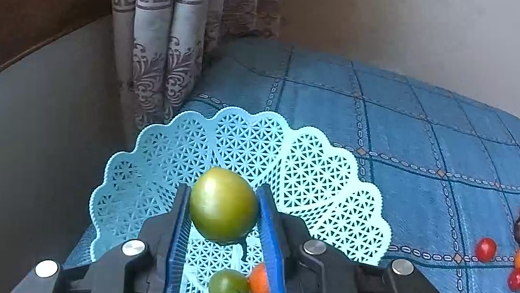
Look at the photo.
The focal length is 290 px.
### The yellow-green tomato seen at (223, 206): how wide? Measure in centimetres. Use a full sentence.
Measured across, the yellow-green tomato seen at (223, 206) comes to 2.8 centimetres.

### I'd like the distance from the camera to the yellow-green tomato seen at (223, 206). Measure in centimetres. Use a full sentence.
Measured from the camera, the yellow-green tomato seen at (223, 206) is 10.5 centimetres away.

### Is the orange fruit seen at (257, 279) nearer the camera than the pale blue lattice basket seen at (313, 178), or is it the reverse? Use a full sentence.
The nearer to the camera, of the orange fruit seen at (257, 279) and the pale blue lattice basket seen at (313, 178), is the orange fruit.

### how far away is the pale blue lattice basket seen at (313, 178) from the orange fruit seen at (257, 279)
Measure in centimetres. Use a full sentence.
The vector from the orange fruit seen at (257, 279) to the pale blue lattice basket seen at (313, 178) has a length of 11.4 centimetres.

